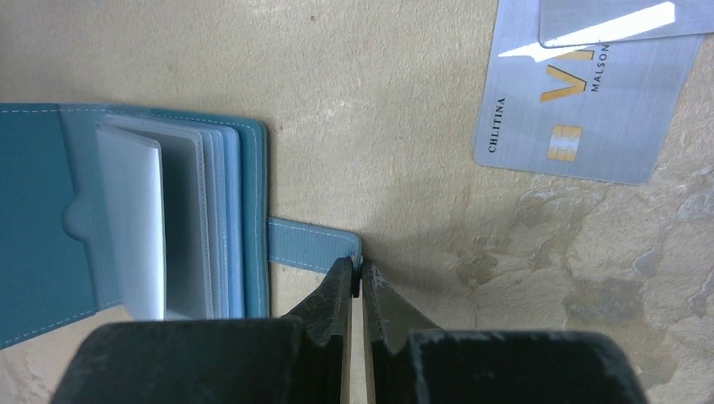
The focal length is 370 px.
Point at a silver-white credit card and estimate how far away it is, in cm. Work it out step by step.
Pixel: (578, 103)
Endpoints: (487, 79), (673, 114)
Span in the image = √((673 − 487)² + (114 − 79)²) = 189 px
Real span ≈ 5.5 cm
Distance from the camera = focal length × real span / span in the image = 370 × 5.5 / 189 = 10.8 cm
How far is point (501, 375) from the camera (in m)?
0.030
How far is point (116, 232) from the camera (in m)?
0.163
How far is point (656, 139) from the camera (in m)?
0.110
